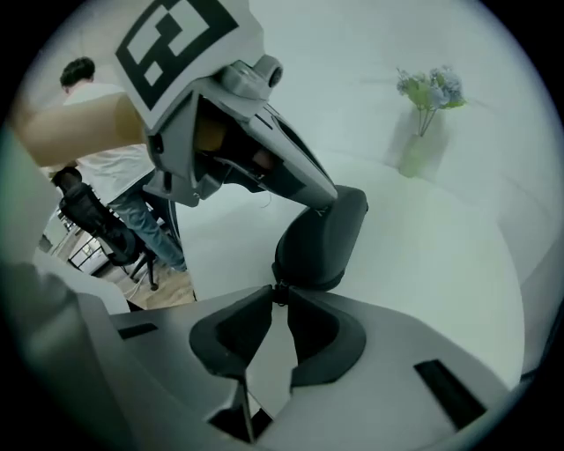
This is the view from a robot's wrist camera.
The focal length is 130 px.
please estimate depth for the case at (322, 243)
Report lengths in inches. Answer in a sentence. In camera coordinates, the case at (322, 243) has a depth of 4.1 in.
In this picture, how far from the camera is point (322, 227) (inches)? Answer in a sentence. From the lens, point (322, 227) is about 4.2 in away.
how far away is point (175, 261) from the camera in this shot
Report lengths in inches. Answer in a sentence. From the viewpoint of this photo, point (175, 261) is 34.0 in away.
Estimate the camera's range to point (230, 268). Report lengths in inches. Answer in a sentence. Seen from the camera, point (230, 268) lies at a depth of 6.0 in.
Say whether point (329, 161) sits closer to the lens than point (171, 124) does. no
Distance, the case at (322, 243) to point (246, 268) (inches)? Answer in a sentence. The distance separating the case at (322, 243) and point (246, 268) is roughly 3.8 in.
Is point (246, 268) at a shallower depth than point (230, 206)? yes
